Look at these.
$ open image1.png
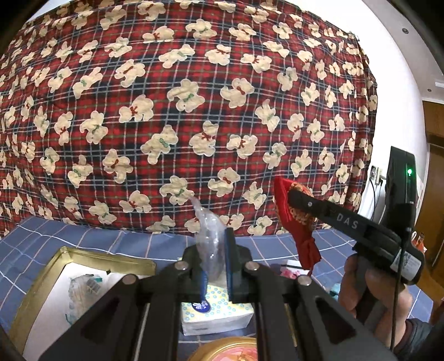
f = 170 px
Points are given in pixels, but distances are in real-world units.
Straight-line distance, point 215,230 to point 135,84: 0.331 m.
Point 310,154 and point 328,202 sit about 0.384 m from each other.
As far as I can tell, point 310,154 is 0.441 m from the camera.
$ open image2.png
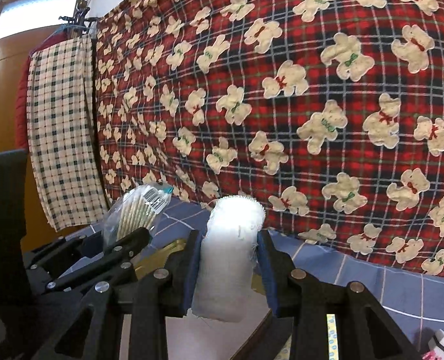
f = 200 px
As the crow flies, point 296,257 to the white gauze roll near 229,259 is 0.267 m.
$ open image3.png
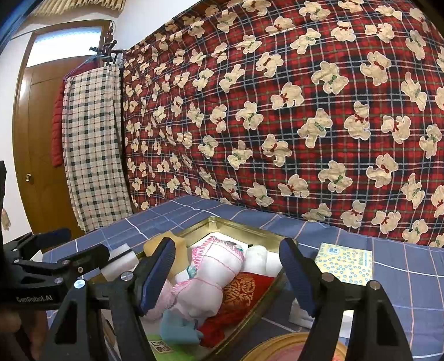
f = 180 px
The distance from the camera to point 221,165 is 0.500 m.
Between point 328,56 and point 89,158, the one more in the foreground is point 328,56.
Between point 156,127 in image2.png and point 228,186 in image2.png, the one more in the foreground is point 228,186 in image2.png.
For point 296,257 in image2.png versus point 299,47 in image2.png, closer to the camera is point 299,47 in image2.png.
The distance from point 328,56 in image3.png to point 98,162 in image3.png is 1.074 m.
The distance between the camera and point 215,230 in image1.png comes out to 0.106 m.
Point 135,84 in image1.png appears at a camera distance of 0.266 m.
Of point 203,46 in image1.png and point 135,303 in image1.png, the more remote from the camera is point 203,46 in image1.png.
